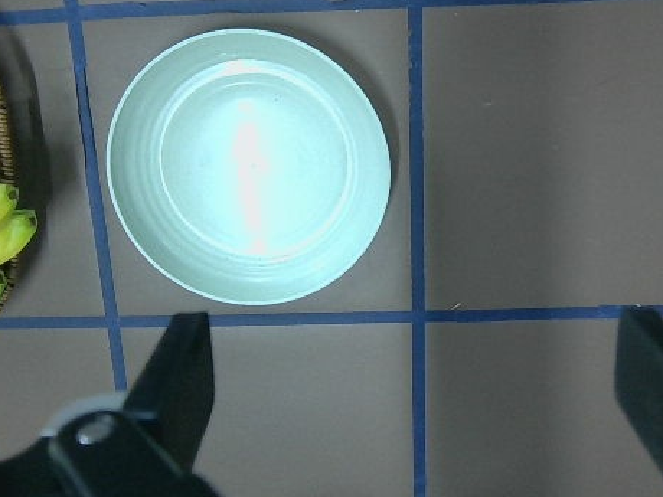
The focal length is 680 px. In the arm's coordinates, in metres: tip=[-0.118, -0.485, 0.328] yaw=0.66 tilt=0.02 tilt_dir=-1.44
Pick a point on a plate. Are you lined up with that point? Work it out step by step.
Plate: at (248, 169)
Where the gripper would land: (396, 112)
Gap right in the picture ≈ -0.106 m
Gap up in the picture ≈ -0.039 m
Picture right, in the arm's axes = (cos(yaw), sin(yaw)) = (cos(0.66), sin(0.66)) = (0.790, 0.613)
Picture up, in the arm's axes = (-sin(yaw), cos(yaw)) = (-0.613, 0.790)
Move = gap right × picture right + gap up × picture up = -0.106 × (0.790, 0.613) + (-0.039) × (-0.613, 0.790) = (-0.060, -0.096) m
New position = tip + move = (-0.118, -0.485) + (-0.060, -0.096) = (-0.178, -0.581) m
Length of the move = √((-0.060)² + (-0.096)²) = 0.113 m
Lined up (within 0.02 m)? 0.113 ≥ 0.02, so no
